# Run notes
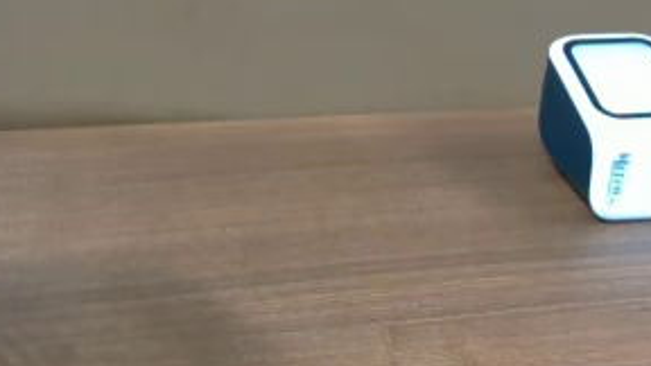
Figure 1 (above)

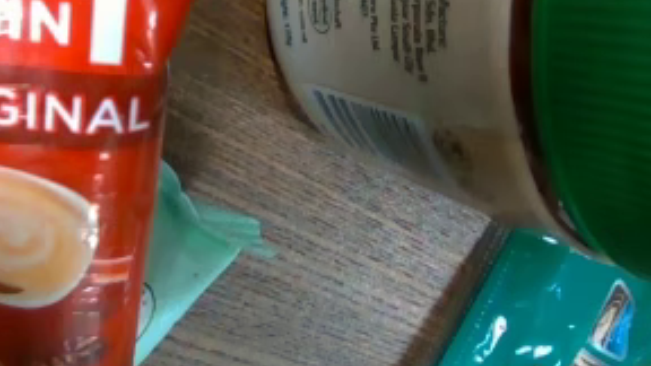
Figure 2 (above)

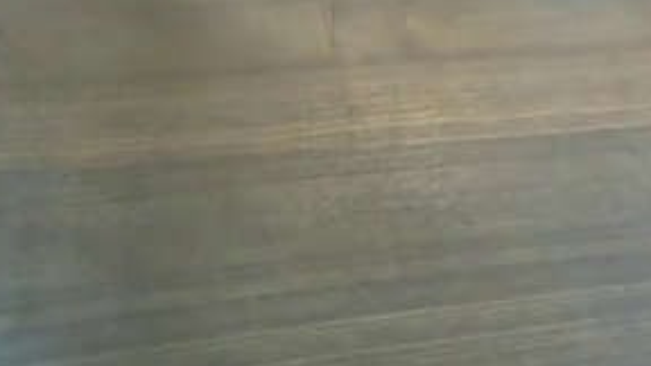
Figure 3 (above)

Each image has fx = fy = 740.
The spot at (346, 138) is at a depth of 0.319 meters.
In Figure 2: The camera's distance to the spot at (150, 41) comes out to 0.072 meters.
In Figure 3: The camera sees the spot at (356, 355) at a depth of 0.252 meters.
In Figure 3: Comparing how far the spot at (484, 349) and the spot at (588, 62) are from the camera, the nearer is the spot at (484, 349).
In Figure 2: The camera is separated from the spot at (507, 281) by 0.158 meters.
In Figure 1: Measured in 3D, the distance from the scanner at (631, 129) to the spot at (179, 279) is 0.291 meters.
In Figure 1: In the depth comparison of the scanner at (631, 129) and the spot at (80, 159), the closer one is the scanner at (631, 129).
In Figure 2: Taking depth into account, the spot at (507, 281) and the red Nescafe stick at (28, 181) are 0.112 meters apart.
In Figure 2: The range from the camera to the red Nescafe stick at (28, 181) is 0.072 meters.
